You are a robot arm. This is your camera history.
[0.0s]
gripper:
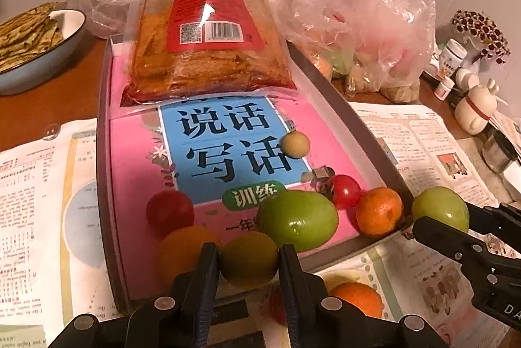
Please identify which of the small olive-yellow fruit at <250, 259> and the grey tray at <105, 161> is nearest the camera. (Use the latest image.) small olive-yellow fruit
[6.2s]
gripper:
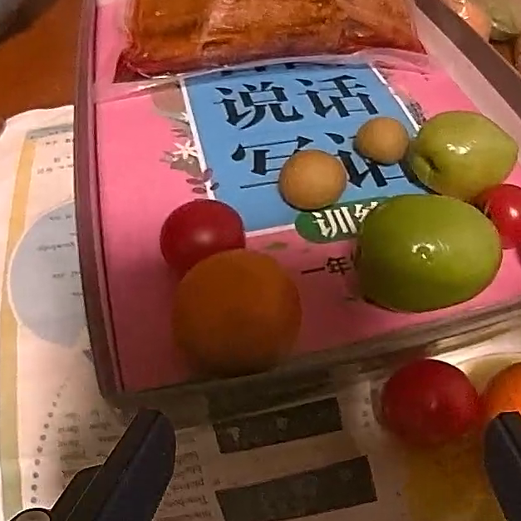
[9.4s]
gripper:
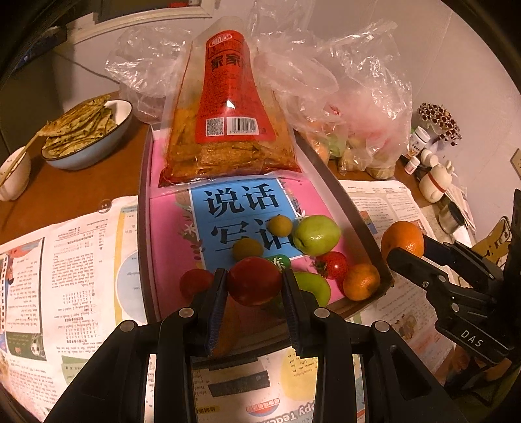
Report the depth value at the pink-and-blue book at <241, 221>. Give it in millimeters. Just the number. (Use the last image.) 211
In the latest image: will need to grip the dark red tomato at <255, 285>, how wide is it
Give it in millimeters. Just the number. 30
